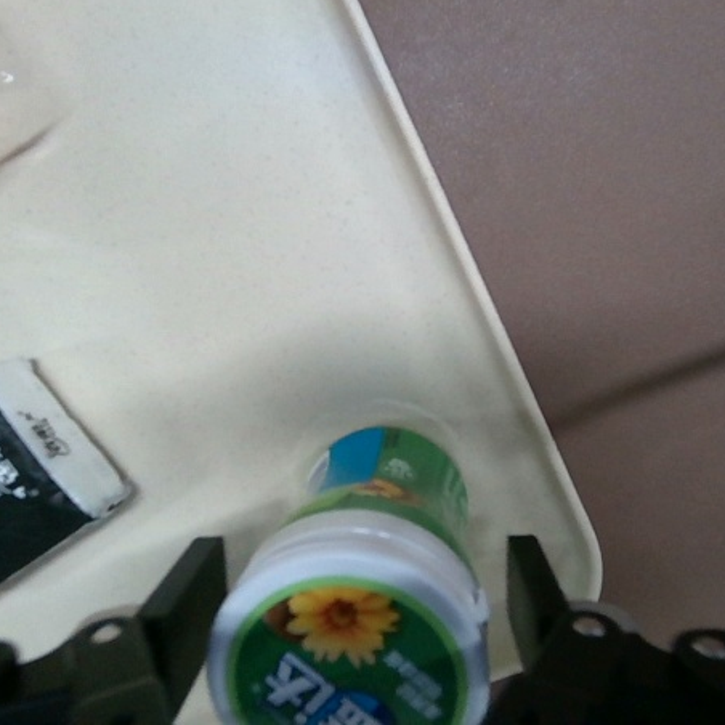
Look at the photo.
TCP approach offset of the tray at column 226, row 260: 39 mm
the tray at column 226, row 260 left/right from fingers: left: 45 mm
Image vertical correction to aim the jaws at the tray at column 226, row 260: up
